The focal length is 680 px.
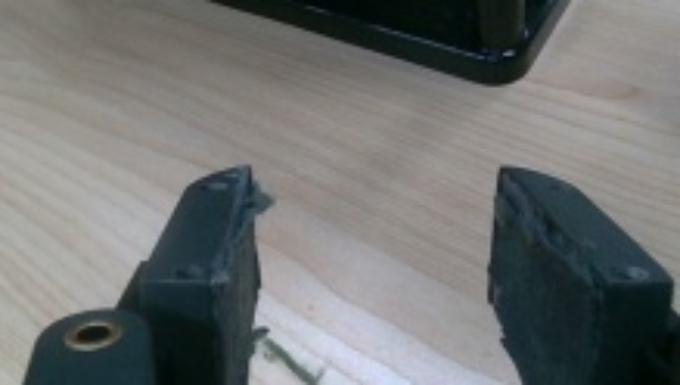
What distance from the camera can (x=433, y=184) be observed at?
0.738 feet

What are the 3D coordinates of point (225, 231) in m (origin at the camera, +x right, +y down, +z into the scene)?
(-0.014, 0.005, 0.082)

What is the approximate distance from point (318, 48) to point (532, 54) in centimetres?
8.3

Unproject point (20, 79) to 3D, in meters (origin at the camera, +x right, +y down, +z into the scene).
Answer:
(-0.143, -0.051, 0.296)

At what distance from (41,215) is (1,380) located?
6.3 cm

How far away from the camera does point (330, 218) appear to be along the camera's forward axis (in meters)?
0.225

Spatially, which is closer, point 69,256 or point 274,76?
point 69,256

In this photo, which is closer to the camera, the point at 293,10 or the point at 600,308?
the point at 600,308

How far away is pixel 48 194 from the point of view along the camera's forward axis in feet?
0.835

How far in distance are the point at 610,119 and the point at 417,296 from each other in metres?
0.089

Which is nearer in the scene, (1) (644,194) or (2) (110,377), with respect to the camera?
(2) (110,377)

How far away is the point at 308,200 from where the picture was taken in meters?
0.230

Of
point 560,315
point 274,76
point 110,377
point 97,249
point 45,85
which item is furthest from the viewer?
point 45,85

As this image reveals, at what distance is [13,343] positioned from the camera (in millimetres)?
220

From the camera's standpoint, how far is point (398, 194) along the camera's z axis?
8.87 inches

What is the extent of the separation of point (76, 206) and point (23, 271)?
30 mm

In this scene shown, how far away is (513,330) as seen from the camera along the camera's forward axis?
0.103 metres

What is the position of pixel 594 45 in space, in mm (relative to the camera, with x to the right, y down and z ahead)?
(92, -53, 245)

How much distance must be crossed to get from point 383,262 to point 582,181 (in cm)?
6.8

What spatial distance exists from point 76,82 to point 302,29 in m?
0.101

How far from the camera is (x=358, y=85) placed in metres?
0.256

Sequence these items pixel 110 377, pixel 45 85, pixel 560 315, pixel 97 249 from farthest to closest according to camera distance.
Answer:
pixel 45 85 > pixel 97 249 > pixel 560 315 > pixel 110 377

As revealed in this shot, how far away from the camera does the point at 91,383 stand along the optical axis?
62 millimetres
